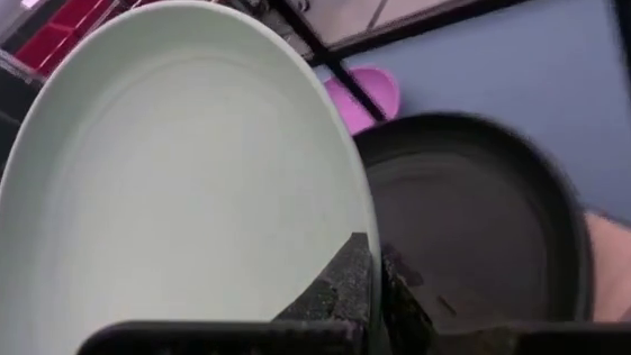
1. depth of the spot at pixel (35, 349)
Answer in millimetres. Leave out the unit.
177
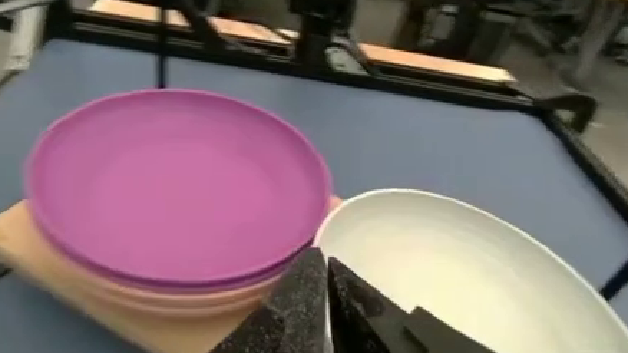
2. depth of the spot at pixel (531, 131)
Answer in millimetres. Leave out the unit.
683
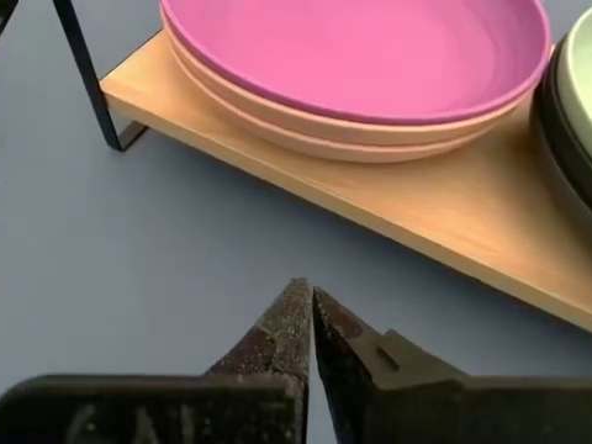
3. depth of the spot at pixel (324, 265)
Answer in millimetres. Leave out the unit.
217
